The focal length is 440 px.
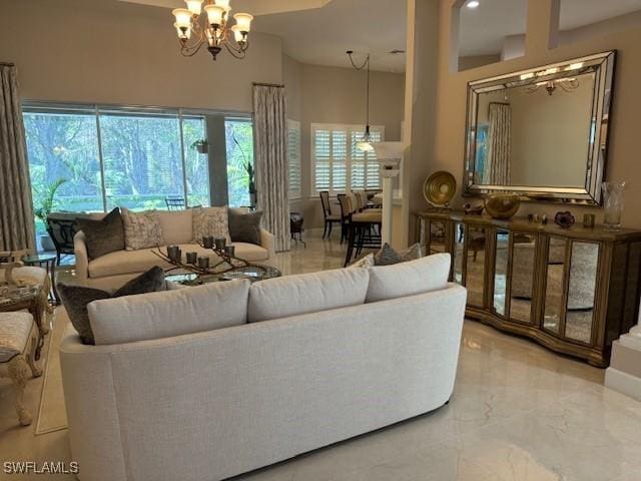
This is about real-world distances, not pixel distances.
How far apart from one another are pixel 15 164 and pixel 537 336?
242 inches

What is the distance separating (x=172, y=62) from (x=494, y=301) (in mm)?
5392

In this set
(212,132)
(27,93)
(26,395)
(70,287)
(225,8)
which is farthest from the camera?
(212,132)

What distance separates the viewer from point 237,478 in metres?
2.07

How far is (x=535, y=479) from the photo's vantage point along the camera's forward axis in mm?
2051

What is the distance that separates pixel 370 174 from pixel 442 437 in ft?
26.3

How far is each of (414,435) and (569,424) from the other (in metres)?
0.90

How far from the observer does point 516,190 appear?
4.18m

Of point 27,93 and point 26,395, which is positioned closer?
point 26,395

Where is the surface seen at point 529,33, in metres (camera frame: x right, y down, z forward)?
(1.83, -1.81, 3.89)

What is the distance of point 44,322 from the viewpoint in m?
3.82

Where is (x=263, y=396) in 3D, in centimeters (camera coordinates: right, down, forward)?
(-25, 70, 200)

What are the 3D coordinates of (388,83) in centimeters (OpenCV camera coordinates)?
(150, -347, 984)

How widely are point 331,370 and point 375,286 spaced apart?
1.59ft

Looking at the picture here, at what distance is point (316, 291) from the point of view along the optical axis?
215 cm

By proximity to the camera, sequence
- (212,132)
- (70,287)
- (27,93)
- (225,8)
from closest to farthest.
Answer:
(70,287)
(225,8)
(27,93)
(212,132)

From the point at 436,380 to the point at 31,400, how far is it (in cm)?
248

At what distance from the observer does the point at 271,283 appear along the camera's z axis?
2.12 m

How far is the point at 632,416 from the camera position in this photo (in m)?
2.57

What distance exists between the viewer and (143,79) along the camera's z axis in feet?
20.5

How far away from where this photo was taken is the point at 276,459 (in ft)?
6.94

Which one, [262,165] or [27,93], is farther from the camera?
[262,165]

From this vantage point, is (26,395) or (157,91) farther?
(157,91)
